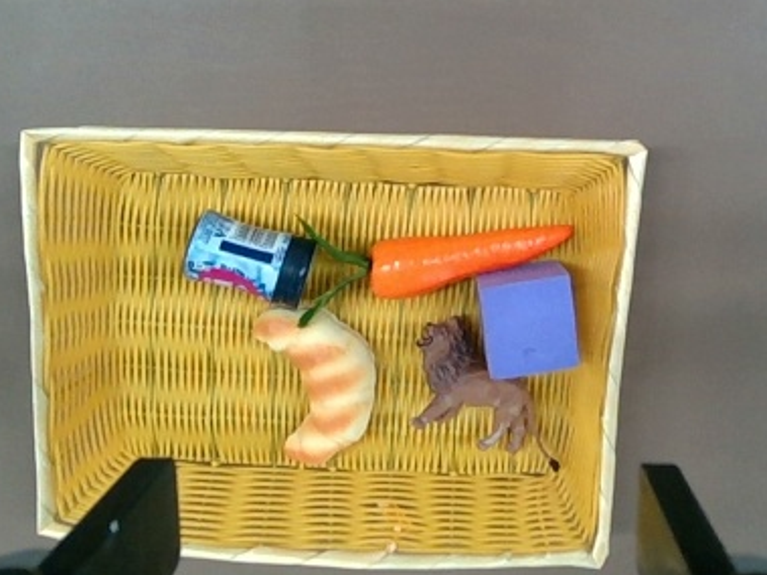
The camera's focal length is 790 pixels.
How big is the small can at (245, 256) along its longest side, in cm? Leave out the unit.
7.9
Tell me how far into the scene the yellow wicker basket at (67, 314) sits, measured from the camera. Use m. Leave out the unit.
0.524
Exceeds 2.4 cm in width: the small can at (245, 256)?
yes
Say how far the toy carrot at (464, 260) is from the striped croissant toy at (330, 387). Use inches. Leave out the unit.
5.0
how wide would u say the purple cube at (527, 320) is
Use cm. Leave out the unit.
6.0
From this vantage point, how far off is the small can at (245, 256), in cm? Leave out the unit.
51.1
